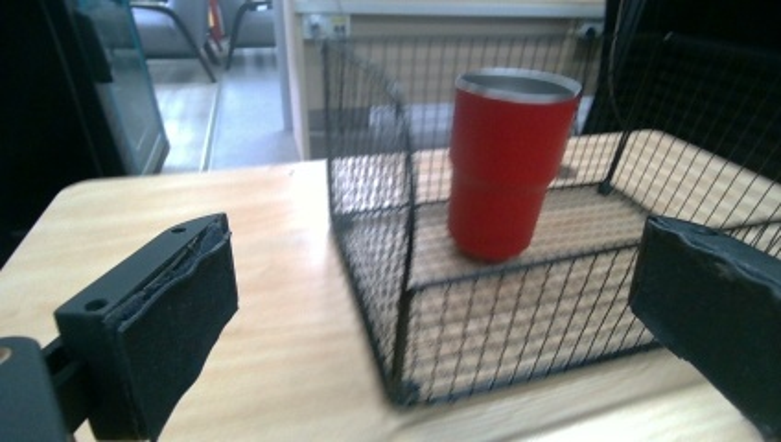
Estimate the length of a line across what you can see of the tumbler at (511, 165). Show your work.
Real span ~ 7.4 cm
Edge pixels: (452, 160), (556, 170)
Apparent span = sqrt((556 - 452)**2 + (170 - 160)**2) = 104 px
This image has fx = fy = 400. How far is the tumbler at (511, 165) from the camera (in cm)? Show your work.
Depth = focal length * real span / apparent span = 400 * 7.4 / 104 = 28.5 cm
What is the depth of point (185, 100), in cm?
249.3
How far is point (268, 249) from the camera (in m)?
0.348
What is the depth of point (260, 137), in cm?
209.5
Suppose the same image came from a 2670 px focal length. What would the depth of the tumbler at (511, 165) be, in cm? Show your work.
Depth = focal length * real span / apparent span = 2670 * 7.4 / 104 = 190.0 cm
